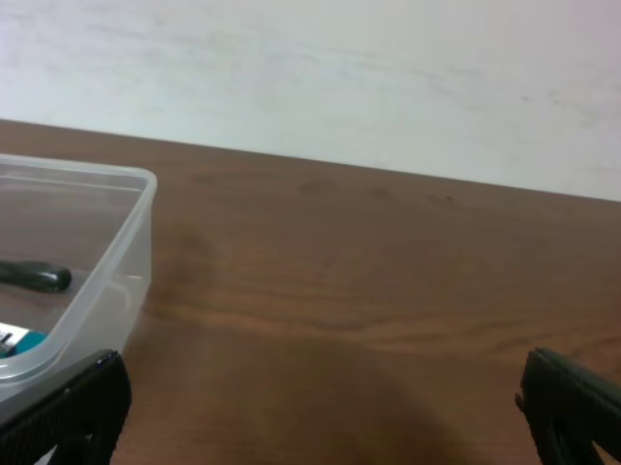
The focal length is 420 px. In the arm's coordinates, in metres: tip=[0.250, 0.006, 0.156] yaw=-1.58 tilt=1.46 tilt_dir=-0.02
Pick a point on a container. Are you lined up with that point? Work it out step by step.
Container: at (8, 207)
Where the gripper would land, going straight down: below the image
Gap right in the image ≈ -0.230 m
Gap up in the image ≈ 0.221 m
Image right, in the arm's axes = (cos(yaw), sin(yaw)) = (cos(-1.58), sin(-1.58)) = (-0.009, -1.000)
Image up, in the arm's axes = (-sin(yaw), cos(yaw)) = (1.000, -0.009)
Move = gap right × image right + gap up × image up = -0.230 × (-0.009, -1.000) + 0.221 × (1.000, -0.009) = (0.223, 0.228) m
Target = tip + move = (0.250, 0.006) + (0.223, 0.228) = (0.473, 0.234) m
Length of the move = √(0.223² + 0.228²) = 0.319 m
Lined up (within 0.02 m)? 0.319 ≥ 0.02, so no
